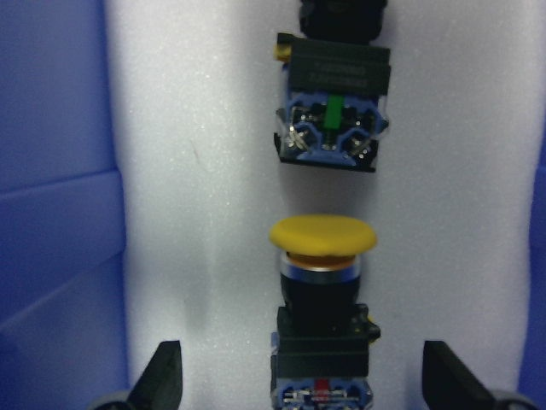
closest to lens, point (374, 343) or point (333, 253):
point (333, 253)
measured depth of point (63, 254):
0.120 m
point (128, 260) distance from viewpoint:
0.165 m
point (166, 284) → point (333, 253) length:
0.075 m
